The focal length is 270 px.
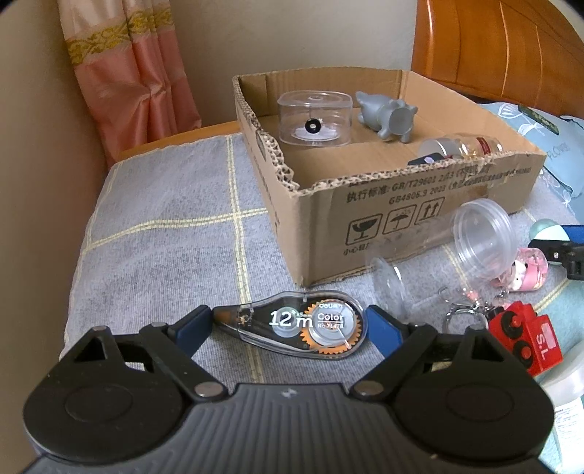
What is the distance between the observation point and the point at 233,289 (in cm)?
16.3

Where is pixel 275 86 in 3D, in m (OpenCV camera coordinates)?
(-0.015, -0.181, 0.276)

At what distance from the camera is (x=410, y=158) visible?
227 millimetres

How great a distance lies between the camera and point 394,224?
0.14m

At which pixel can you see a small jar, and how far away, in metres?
(460, 146), 0.174 metres

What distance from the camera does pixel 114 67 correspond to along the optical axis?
0.34 metres

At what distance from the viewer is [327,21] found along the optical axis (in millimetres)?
574

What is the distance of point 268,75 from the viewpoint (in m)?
0.27

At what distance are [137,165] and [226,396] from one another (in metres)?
0.29

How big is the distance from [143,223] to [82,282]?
0.233ft

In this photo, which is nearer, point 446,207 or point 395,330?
point 395,330

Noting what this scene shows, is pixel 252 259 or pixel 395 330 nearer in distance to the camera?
pixel 395 330

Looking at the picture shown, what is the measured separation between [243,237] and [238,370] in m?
0.09

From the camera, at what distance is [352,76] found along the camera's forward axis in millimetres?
288

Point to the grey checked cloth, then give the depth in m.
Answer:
(164, 237), 0.190 m

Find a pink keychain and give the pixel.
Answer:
[526,274]

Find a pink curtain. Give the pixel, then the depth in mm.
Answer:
(128, 73), 362 mm

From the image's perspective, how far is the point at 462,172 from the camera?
0.13 metres

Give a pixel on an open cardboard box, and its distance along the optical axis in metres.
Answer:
[420, 190], 0.125 metres

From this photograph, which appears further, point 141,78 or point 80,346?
point 141,78

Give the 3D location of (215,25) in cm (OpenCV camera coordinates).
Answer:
(-20.0, -60.1, 54.8)

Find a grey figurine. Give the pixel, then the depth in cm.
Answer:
(392,117), 22.3 cm

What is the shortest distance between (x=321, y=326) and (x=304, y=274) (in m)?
0.03
